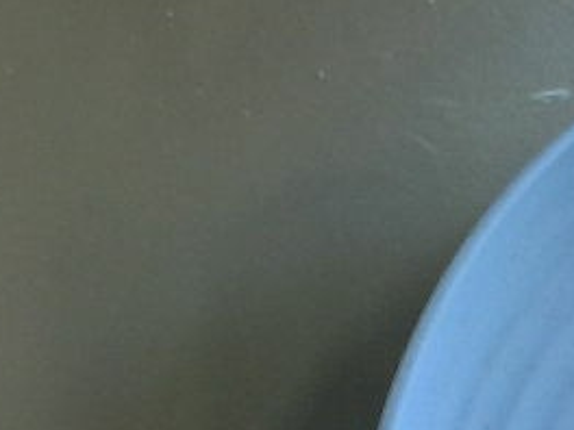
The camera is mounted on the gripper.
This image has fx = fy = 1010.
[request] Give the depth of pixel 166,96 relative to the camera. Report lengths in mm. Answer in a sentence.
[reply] Pixel 166,96 appears at a camera distance of 223mm.
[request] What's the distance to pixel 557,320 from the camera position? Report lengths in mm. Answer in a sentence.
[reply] The picture puts pixel 557,320 at a depth of 210mm.
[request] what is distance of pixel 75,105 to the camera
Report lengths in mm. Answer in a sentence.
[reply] Pixel 75,105 sits 217mm from the camera.
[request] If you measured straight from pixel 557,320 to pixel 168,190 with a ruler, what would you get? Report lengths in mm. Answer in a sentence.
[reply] In the real scene, pixel 557,320 and pixel 168,190 are separated by 86mm, point to point.
